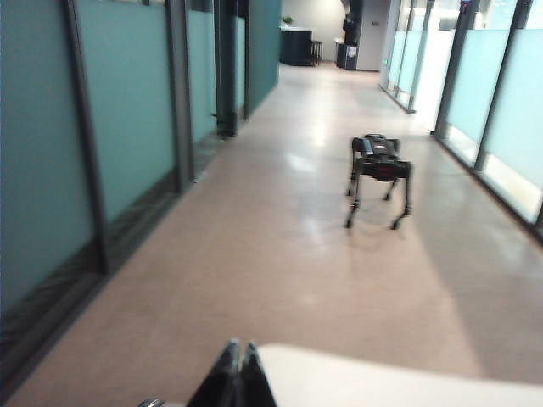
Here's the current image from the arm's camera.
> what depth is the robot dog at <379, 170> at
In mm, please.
About 2001 mm.
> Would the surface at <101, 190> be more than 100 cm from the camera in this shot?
Yes.
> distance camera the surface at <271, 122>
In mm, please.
About 4299 mm.
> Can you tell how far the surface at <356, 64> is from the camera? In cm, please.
About 713.9 cm.
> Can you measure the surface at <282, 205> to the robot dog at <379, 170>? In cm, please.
About 67.1 cm.
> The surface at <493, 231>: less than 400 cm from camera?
Yes.
